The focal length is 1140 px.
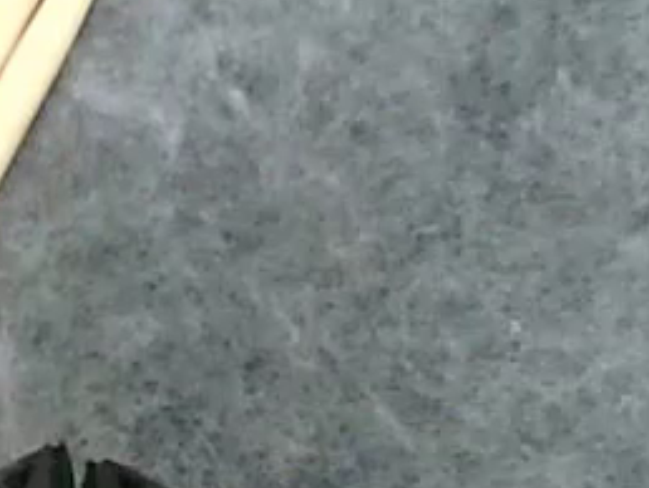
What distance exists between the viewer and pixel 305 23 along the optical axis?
0.453 ft

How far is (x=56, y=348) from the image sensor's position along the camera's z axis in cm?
13.3

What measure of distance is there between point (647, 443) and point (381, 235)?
0.126ft

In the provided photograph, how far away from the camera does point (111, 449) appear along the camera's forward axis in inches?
5.23

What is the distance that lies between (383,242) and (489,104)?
0.066 ft

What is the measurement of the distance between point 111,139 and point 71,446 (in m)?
0.04

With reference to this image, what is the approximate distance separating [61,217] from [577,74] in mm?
62

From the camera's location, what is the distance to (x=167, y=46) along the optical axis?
13.6 centimetres

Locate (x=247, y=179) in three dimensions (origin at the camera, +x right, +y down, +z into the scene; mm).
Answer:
(-9, -8, 136)

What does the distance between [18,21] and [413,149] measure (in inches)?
1.93

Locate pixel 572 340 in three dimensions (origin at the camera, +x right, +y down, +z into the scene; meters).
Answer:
(0.028, 0.011, 0.139)

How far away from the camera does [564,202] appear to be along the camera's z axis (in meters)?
0.14

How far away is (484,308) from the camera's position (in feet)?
0.45

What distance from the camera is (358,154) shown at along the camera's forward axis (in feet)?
0.45

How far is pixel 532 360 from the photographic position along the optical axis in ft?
0.46

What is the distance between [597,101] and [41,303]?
6.9 cm

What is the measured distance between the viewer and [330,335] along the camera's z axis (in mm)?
136

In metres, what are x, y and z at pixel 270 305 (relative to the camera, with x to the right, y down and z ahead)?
(-0.006, 0.007, 0.136)
